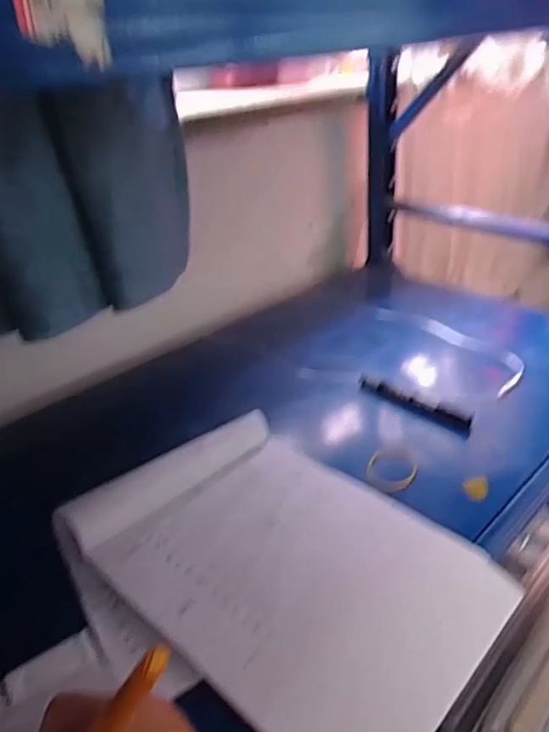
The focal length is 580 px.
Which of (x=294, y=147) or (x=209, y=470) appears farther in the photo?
(x=294, y=147)

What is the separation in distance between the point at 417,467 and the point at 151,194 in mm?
446

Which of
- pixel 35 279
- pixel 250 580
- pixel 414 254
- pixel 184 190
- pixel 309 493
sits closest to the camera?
pixel 250 580

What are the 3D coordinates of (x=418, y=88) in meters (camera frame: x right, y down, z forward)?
(0.234, -0.451, 0.931)

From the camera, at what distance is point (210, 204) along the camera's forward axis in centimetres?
79.6

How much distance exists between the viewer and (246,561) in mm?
470

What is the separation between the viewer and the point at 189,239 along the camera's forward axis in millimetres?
789

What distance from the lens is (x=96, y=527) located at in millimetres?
500

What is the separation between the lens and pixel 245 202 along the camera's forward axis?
0.858 m

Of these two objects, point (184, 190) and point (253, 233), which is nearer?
point (184, 190)

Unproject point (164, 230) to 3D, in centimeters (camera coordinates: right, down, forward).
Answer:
(-13.8, -17.1, 74.0)

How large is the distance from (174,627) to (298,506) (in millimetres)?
146

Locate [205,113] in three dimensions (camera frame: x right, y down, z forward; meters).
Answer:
(-0.085, -0.318, 0.736)

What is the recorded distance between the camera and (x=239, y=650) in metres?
0.407

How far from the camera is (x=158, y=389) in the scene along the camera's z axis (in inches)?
27.46

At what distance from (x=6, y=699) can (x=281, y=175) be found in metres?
0.743

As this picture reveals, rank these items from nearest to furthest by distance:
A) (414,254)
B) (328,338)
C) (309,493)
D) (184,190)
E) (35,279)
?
(309,493) → (35,279) → (184,190) → (328,338) → (414,254)

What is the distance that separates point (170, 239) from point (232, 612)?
0.483 meters

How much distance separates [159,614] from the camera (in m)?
0.439

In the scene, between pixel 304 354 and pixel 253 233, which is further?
pixel 253 233

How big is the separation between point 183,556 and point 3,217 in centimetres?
39.7

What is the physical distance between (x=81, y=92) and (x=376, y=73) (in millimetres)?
492

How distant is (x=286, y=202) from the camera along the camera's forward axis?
927 millimetres
